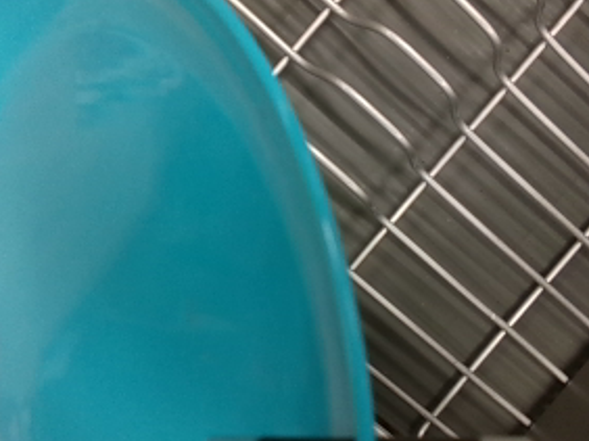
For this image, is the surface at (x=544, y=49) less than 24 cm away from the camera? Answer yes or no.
No.
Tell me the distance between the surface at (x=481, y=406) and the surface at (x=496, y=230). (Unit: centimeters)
Best guess: 9.5 cm.
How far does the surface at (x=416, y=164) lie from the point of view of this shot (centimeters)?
Close to 33.2 cm.
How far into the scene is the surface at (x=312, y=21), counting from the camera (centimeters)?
Roughly 32.0 cm.
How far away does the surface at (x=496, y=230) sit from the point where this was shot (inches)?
Close to 13.3 in.
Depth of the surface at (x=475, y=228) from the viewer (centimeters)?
33.7 cm, roughly.
